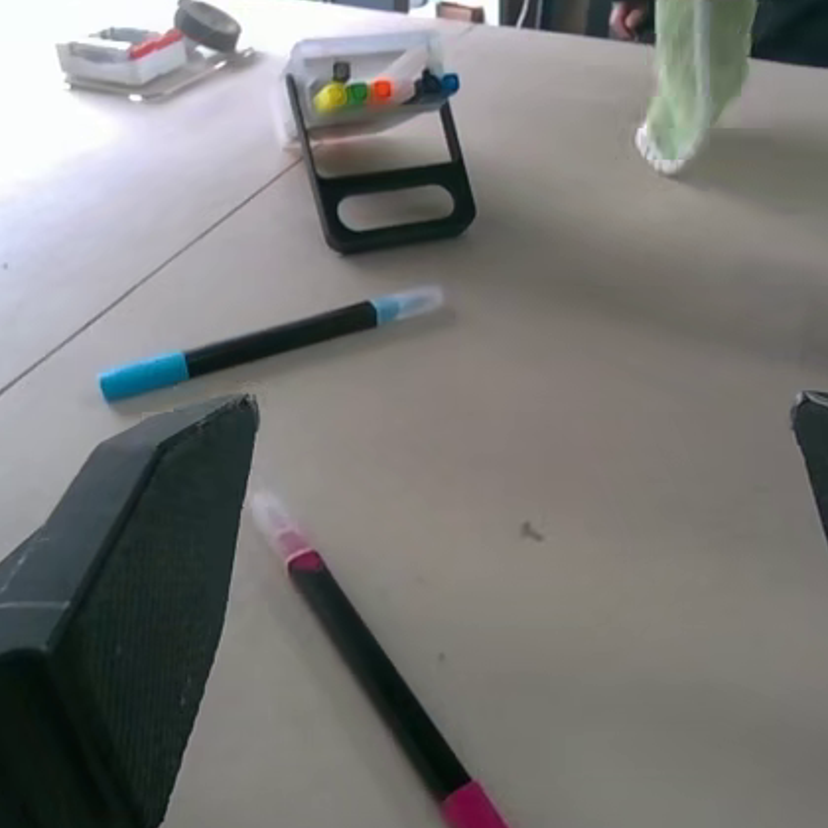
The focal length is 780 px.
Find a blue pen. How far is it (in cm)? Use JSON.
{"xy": [156, 371], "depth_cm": 28.7}
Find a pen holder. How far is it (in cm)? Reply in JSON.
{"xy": [450, 178], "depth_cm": 38.0}
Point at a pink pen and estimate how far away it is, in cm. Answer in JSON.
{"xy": [478, 825], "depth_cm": 17.0}
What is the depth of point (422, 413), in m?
0.284
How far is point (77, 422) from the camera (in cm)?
27.4
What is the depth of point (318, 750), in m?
0.186
